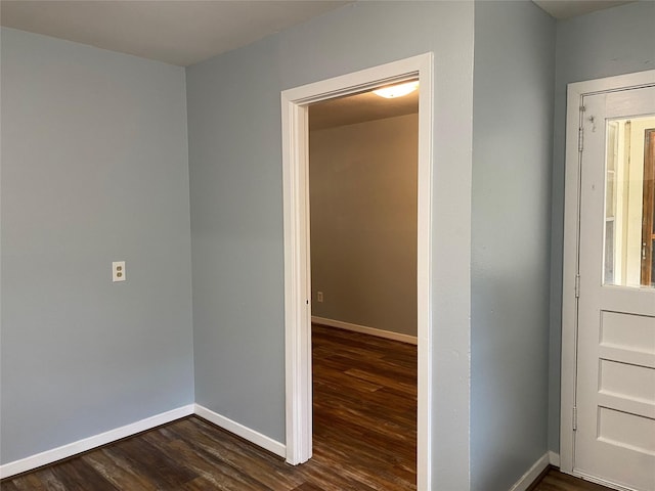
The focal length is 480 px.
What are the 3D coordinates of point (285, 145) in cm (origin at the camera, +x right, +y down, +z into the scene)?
(-23, -53, 256)

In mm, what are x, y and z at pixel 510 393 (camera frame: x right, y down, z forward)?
(861, 697, 2270)

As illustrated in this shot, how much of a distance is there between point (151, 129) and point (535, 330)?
2.55 meters

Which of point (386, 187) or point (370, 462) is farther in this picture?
point (386, 187)

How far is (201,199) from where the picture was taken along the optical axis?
3.17 m

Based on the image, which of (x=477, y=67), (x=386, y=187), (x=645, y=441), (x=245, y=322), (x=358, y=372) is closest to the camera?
(x=477, y=67)

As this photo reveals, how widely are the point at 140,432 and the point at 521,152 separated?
2781 millimetres

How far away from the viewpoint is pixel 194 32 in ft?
8.38

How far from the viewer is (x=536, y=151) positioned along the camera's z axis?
7.73 feet

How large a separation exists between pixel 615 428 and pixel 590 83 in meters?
1.72

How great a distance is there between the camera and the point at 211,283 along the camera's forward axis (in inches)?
124

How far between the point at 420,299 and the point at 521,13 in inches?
53.1

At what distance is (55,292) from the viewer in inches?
106

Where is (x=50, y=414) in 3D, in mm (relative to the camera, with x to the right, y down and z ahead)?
(-1558, 953, 2709)

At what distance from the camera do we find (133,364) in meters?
3.05

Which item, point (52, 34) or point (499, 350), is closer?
point (499, 350)

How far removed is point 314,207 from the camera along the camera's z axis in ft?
19.8

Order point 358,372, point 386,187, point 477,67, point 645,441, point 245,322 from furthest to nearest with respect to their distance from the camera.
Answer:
point 386,187, point 358,372, point 245,322, point 645,441, point 477,67

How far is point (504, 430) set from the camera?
7.32 feet

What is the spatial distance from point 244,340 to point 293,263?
0.68m

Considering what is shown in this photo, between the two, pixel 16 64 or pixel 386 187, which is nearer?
pixel 16 64

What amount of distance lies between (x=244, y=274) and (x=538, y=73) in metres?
1.92

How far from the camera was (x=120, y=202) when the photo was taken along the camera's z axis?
294 cm
